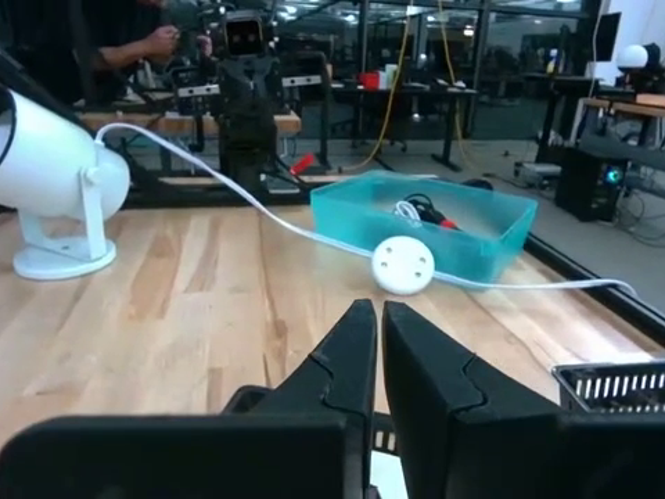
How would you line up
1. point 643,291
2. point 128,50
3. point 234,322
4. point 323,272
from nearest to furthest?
point 234,322
point 323,272
point 128,50
point 643,291

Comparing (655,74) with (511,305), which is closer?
(511,305)

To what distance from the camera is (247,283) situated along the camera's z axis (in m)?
0.495

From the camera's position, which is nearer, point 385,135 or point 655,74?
point 655,74

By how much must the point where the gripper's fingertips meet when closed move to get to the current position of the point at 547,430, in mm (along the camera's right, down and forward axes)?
(5, -3, -71)

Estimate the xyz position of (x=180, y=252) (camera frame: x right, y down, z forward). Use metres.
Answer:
(-0.187, 0.004, 0.563)

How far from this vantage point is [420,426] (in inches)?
2.92

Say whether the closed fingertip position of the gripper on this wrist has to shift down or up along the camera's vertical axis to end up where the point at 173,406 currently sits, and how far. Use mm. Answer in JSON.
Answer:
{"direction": "down", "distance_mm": 93}

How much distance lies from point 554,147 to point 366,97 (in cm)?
187.0

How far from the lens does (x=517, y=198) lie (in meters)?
0.603

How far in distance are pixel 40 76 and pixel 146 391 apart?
1852 mm

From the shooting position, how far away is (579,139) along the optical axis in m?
3.501

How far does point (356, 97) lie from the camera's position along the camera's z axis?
450.0cm

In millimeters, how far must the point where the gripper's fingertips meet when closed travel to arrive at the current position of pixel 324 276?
411

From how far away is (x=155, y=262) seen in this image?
1.756 ft

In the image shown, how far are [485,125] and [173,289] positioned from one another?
4.825 meters

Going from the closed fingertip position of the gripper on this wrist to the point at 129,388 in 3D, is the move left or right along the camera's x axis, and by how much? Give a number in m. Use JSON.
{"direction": "left", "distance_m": 0.163}

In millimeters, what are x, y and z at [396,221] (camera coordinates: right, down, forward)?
(76, -34, 532)

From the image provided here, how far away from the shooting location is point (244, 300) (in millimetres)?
463

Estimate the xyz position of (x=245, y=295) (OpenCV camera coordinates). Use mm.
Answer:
(-90, 48, 472)

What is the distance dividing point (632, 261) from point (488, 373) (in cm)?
319.0

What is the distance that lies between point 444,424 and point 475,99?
16.695 ft

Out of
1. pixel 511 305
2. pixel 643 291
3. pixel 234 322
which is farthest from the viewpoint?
pixel 643 291

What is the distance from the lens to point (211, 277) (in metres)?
0.506

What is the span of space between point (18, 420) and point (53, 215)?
24.7 cm

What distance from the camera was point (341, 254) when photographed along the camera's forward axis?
579 millimetres

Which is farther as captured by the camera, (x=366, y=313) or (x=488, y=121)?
(x=488, y=121)
